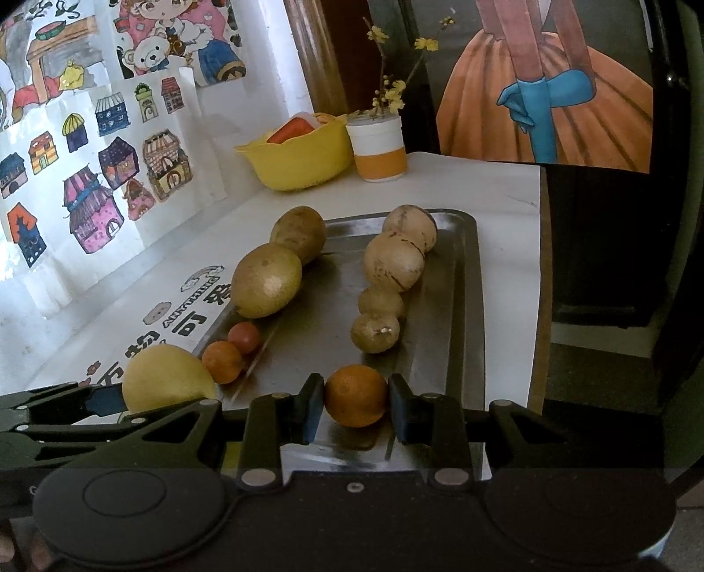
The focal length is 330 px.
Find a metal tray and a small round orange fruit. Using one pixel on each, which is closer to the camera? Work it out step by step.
Metal tray: pixel (438, 352), depth ~ 19.3 cm
Small round orange fruit: pixel (355, 392), depth ~ 13.5 cm
Compare the depths: 13.5 < 19.3
Closer to the camera: small round orange fruit
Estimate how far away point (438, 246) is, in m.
0.29
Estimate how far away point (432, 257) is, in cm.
27.7
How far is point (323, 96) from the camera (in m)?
0.56
